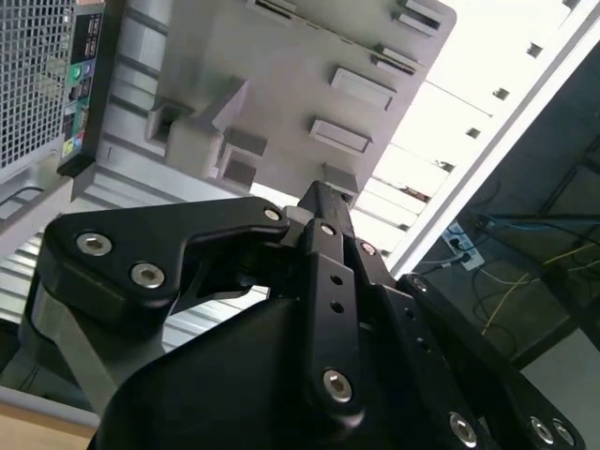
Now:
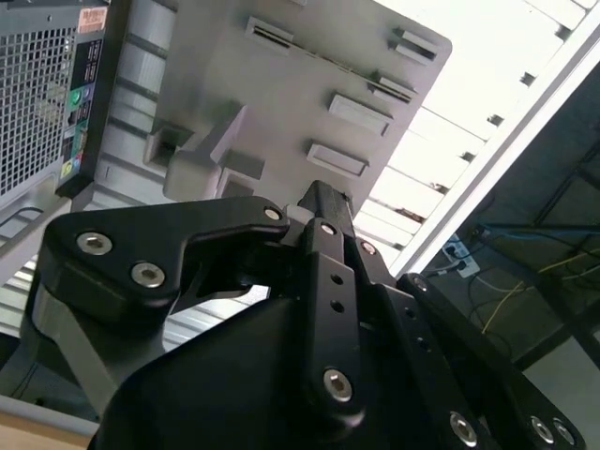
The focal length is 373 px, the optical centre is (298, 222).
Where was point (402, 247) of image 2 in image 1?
[407, 228]
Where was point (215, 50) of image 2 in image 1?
[216, 24]
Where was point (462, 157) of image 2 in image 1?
[467, 133]
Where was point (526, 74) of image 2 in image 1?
[533, 45]
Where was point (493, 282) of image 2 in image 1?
[498, 275]
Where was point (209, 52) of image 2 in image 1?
[210, 27]
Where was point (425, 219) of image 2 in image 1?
[428, 200]
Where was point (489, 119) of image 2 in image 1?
[495, 93]
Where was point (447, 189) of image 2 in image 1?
[452, 167]
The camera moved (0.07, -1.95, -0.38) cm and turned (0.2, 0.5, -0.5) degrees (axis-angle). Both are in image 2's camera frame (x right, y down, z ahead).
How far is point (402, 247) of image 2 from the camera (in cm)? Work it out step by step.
In image 1: (407, 228)
Lens distortion: small
Corrected for the turn = (407, 228) rotated by (-0.2, -0.5, 0.5) degrees = (403, 230)
Parallax in y = 230 - 247 = -17 px
Pixels from centre = 230 - 222 = 8 px
Depth = (focal length × move down - pixels from centre × move ahead) / parallax = (373 × (-1.95) - 8 × (-0.38)) / (-17) = (-727.35 - (-3.04)) / (-17) = -724.31 / (-17) = 42.6 cm
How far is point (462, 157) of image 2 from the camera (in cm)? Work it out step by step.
In image 1: (467, 133)
Lens distortion: small
Corrected for the turn = (467, 133) rotated by (-0.2, -0.5, 0.5) degrees = (464, 136)
Parallax in y = 136 - 157 = -21 px
Pixels from centre = 136 - 222 = -86 px
Depth = (focal length × move down - pixels from centre × move ahead) / parallax = (373 × (-1.95) - (-86) × (-0.38)) / (-21) = (-727.35 - 32.68) / (-21) = -760.03 / (-21) = 36.2 cm
